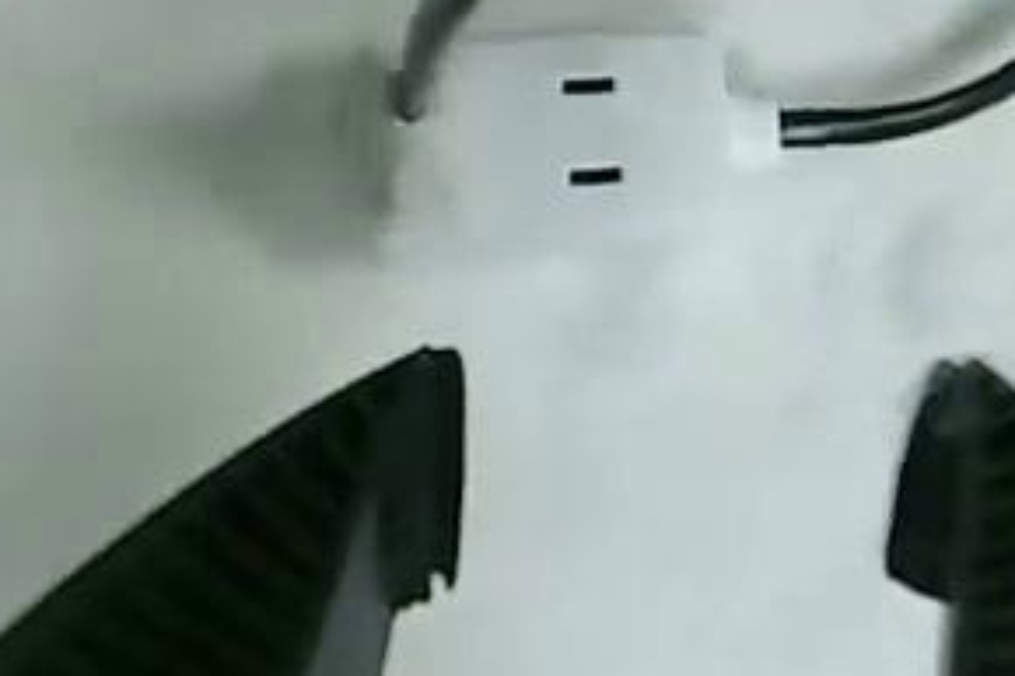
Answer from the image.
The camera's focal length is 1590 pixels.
Question: Grasp planning: width of the white plug at (x=558, y=138)? Use cm.
Answer: 2.8 cm

Question: Please report the distance between the lens and the white plug at (x=558, y=138). Use cm.
Answer: 22.1 cm

Question: How big is the white plug at (x=558, y=138) along its longest side? Use cm.
Answer: 5.3 cm

